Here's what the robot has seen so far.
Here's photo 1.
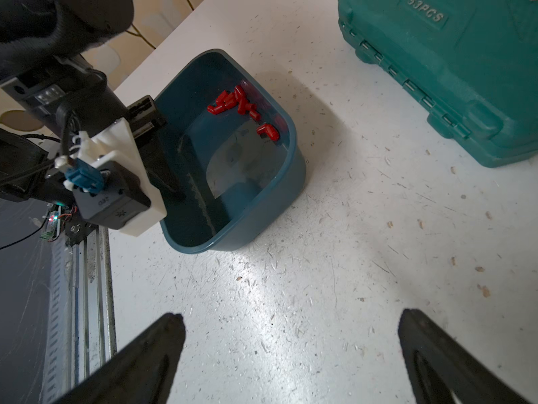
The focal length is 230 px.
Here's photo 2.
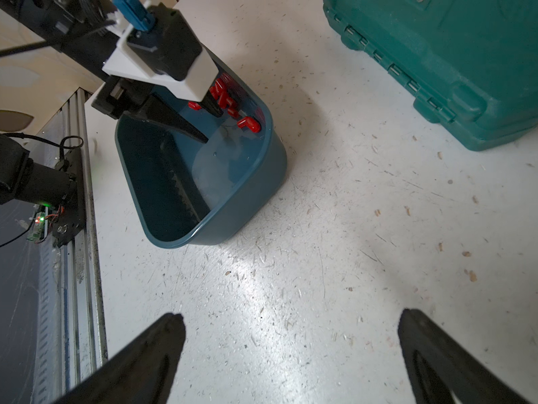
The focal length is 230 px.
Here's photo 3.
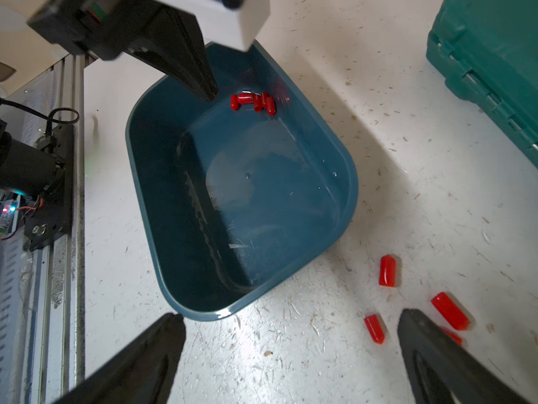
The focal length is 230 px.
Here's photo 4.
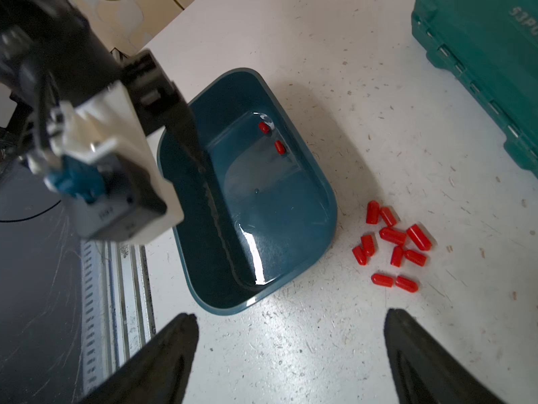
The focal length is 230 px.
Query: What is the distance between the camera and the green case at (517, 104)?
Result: Around 164 mm.
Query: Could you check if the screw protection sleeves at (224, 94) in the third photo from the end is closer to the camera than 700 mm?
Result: yes
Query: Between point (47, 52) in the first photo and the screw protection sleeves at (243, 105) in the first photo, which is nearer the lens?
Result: Point (47, 52) in the first photo is closer.
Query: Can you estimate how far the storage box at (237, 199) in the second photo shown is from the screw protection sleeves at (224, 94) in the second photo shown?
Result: About 157 mm apart.
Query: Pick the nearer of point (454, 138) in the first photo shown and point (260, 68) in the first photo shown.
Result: That's point (454, 138) in the first photo shown.
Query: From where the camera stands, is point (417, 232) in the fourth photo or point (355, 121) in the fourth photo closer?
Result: Point (417, 232) in the fourth photo is closer.
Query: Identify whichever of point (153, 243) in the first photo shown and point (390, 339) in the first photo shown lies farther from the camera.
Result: Point (153, 243) in the first photo shown is more distant.
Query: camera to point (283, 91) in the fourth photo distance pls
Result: Looks like 315 mm.
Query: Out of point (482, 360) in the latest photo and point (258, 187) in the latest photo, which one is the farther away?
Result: Probably point (258, 187) in the latest photo.
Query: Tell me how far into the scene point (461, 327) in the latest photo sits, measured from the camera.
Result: The camera is 179 mm from point (461, 327) in the latest photo.
